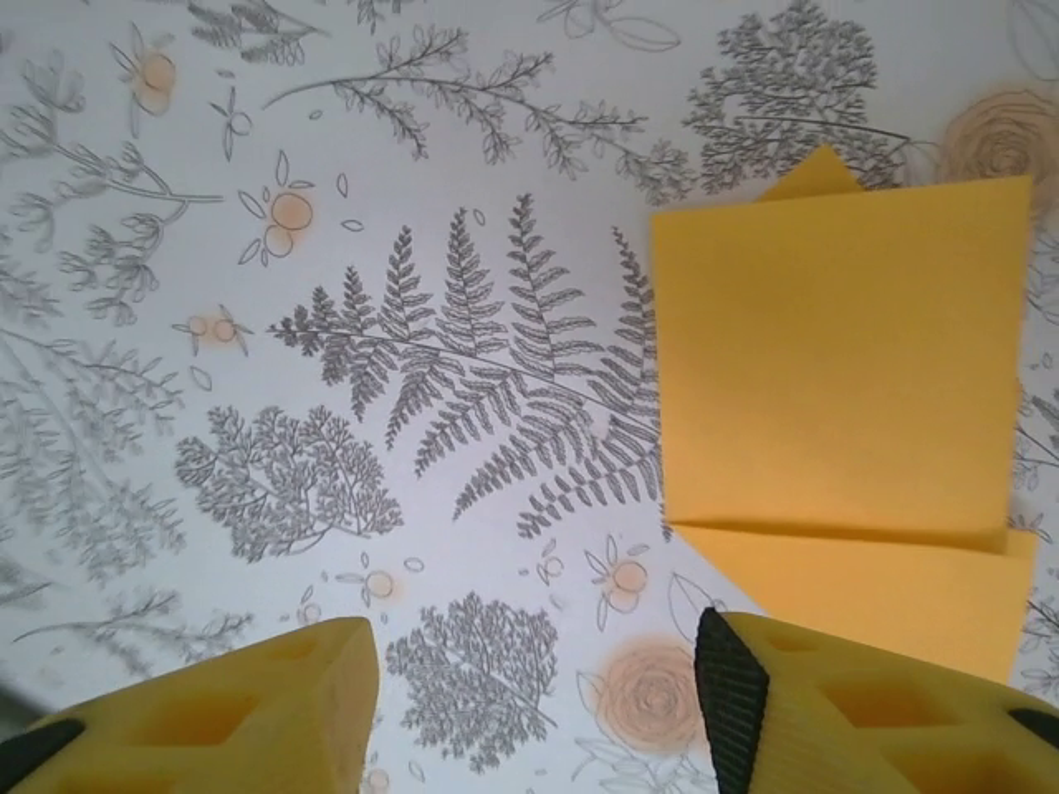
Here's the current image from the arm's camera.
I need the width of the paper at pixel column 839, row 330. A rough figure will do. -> 10 cm
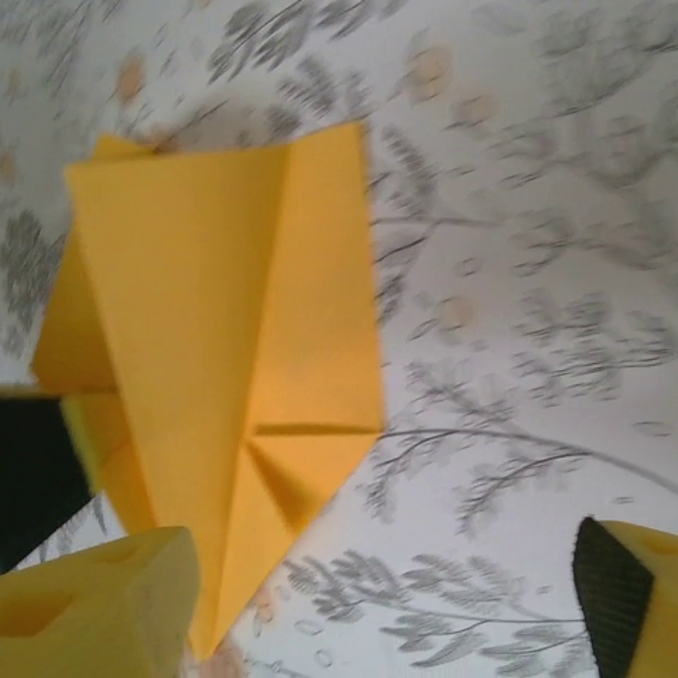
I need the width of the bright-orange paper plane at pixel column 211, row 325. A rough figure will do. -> 10 cm
